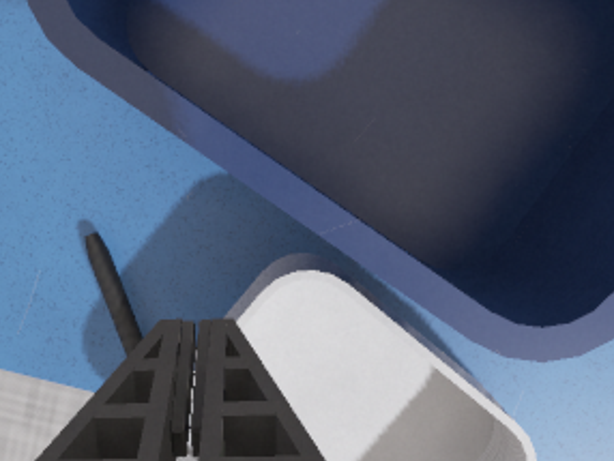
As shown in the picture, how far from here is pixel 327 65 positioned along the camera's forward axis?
230mm

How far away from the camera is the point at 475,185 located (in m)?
0.24

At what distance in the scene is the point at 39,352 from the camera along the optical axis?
23.8 centimetres

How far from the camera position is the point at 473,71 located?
233 mm

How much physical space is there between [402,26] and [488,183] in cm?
5.4

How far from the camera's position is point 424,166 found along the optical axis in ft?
0.77

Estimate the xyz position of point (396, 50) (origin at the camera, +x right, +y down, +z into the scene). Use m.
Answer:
(0.027, -0.054, 0.231)

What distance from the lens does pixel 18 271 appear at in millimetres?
235

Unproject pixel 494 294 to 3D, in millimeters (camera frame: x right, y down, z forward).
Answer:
(48, 16, 199)

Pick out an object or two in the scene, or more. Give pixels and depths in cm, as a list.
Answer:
- bin [447, 33]: 23.1 cm
- plug [112, 292]: 23.0 cm
- tray [385, 419]: 24.3 cm

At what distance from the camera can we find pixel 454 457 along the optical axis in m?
0.25

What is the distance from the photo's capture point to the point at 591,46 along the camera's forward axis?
23.4 cm
